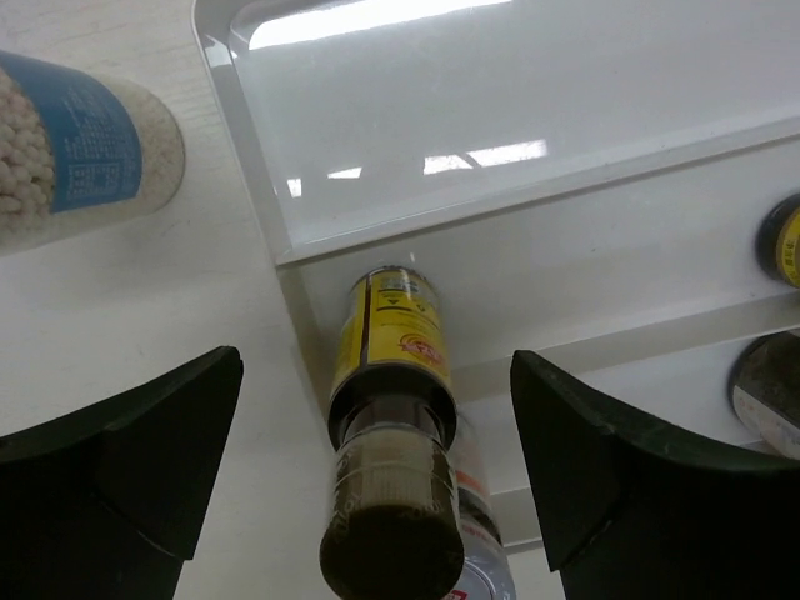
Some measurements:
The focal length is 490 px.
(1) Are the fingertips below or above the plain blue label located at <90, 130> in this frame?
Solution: below
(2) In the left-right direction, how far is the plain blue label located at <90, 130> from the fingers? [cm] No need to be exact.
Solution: 9 cm left
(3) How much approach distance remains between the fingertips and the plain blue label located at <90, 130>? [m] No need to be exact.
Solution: 0.05 m
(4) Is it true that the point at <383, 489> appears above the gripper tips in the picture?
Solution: no
